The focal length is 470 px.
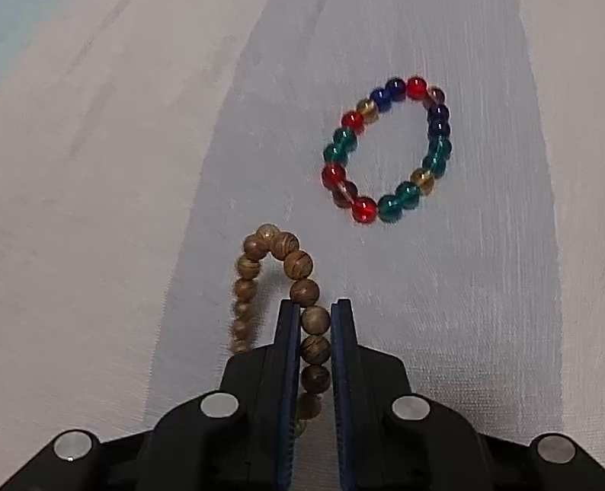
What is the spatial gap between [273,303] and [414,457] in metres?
0.106

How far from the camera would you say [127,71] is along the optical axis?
0.224 m

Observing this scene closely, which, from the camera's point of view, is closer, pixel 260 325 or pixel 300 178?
pixel 260 325

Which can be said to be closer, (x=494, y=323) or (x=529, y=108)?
(x=494, y=323)

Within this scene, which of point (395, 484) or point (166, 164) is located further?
point (166, 164)

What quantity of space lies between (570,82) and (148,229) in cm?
21.8

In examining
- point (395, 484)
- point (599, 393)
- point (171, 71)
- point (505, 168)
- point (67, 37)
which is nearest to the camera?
point (395, 484)

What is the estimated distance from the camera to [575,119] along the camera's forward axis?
0.195 m

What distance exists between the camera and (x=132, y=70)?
22.4 centimetres

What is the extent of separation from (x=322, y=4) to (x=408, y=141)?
107mm

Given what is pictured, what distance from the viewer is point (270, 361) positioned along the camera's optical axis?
0.304ft

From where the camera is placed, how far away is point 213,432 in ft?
0.232

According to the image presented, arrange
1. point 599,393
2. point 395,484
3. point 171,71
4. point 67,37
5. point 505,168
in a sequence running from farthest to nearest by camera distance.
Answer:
1. point 67,37
2. point 171,71
3. point 505,168
4. point 599,393
5. point 395,484

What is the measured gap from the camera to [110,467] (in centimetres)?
6.8

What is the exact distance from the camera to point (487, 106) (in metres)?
0.201

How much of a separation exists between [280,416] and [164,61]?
205 mm

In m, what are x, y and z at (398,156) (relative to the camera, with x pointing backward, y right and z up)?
(-0.192, 0.040, 0.037)

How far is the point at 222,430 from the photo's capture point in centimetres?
7.2

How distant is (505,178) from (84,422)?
19.4cm

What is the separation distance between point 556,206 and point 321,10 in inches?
6.37

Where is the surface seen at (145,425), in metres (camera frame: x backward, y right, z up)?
(-0.154, -0.056, -0.065)

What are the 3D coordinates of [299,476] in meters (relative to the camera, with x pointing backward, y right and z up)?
(-0.144, -0.002, -0.078)

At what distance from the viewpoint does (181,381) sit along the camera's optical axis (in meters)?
0.160
